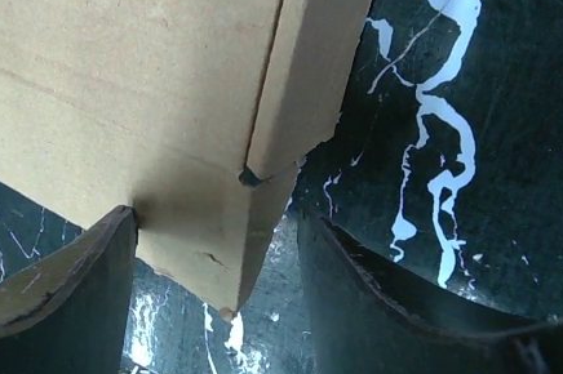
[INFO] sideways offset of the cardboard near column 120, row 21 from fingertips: Left 2.4 centimeters.
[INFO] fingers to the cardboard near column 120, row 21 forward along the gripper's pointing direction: 2.8 centimeters.
